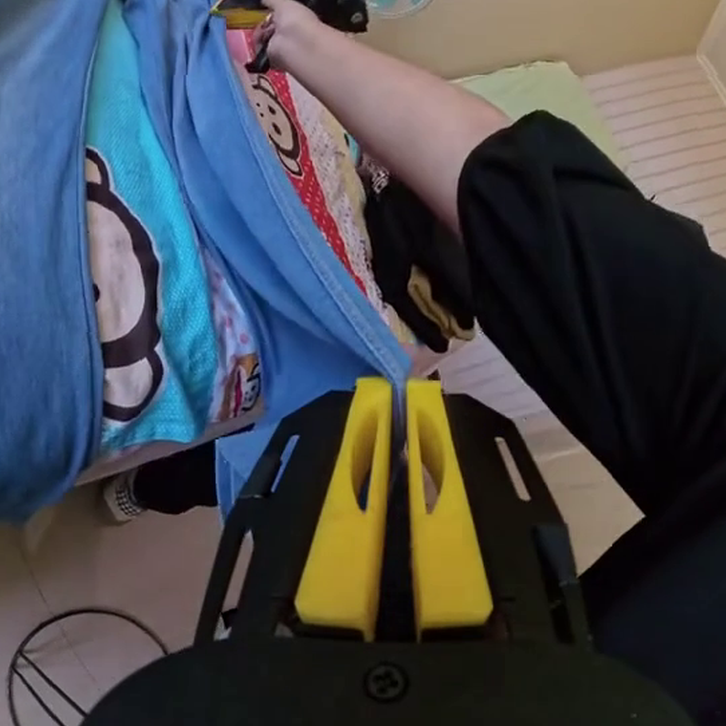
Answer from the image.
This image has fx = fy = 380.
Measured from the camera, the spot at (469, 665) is 0.044 m away.
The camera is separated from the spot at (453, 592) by 0.060 m.
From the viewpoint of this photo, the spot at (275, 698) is 0.041 m away.
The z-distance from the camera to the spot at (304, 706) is 0.040 m.
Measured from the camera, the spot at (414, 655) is 0.046 m away.
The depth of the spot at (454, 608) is 0.057 m.
